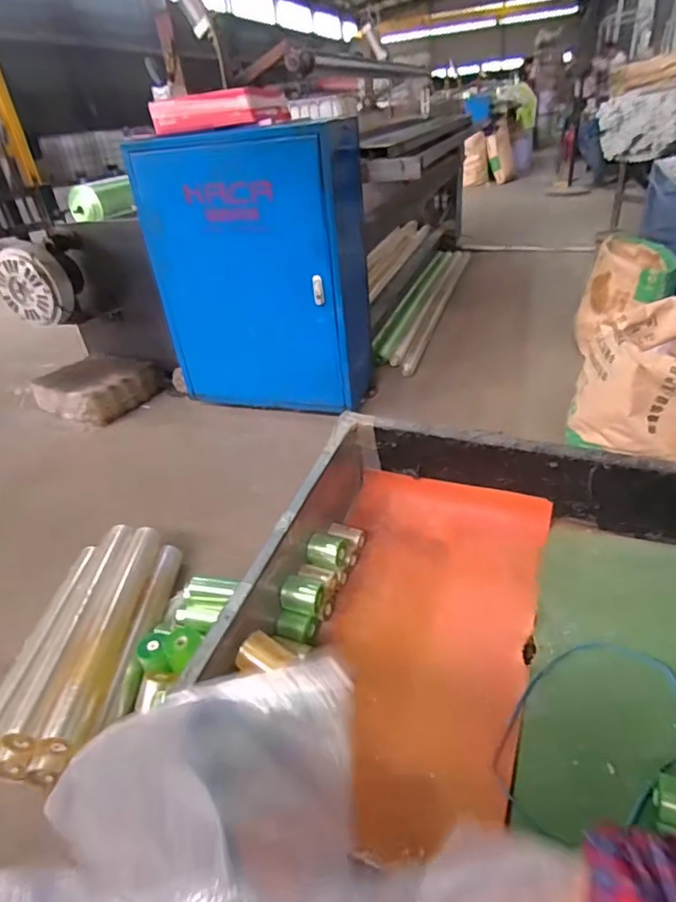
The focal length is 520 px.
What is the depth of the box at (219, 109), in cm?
151.7
